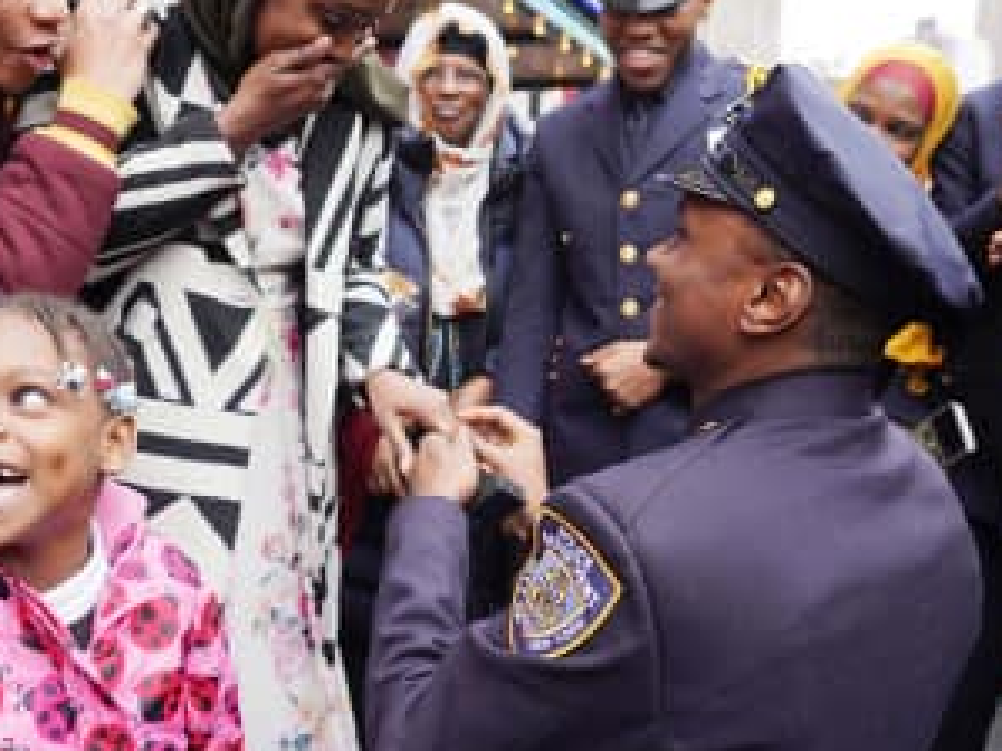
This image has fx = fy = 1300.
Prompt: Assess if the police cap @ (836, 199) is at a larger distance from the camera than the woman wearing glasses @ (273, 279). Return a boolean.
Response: false

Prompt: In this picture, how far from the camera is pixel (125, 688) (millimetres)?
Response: 1098 mm

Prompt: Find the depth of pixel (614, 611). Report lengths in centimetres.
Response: 102.2 cm

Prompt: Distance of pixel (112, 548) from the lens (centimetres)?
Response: 116.1 cm

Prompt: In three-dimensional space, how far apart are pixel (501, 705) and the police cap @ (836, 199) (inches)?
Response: 20.2 in

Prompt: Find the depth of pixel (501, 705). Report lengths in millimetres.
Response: 1059 mm

